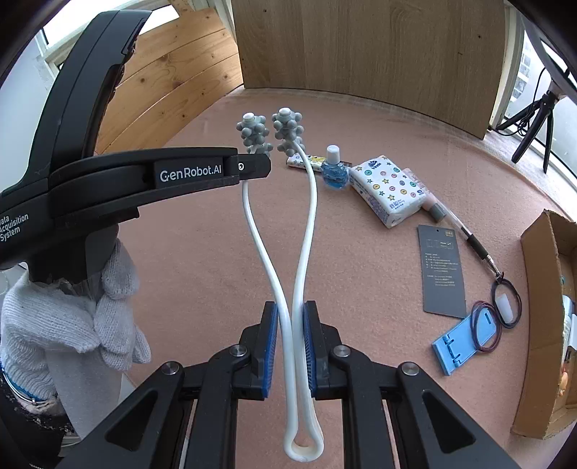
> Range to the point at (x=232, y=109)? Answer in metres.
approx. 0.396 metres
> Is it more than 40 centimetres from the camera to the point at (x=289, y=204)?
no
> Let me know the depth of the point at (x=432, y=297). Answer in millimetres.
approx. 178 millimetres
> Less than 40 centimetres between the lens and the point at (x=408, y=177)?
yes
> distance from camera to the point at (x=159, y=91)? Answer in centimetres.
approx. 32.1 centimetres
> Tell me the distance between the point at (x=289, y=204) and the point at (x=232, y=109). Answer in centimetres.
approx. 31.3 centimetres
